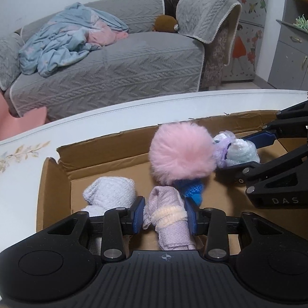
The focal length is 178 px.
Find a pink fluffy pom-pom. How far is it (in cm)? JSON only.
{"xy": [182, 154], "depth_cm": 15.6}
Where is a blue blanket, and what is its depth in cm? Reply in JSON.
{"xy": [60, 45], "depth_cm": 69.3}
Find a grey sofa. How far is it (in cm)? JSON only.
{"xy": [109, 71], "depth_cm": 80.2}
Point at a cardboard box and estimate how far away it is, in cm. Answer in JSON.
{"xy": [55, 187], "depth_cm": 15.6}
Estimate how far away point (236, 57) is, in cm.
119.0
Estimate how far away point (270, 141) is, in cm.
16.9
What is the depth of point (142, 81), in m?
0.910
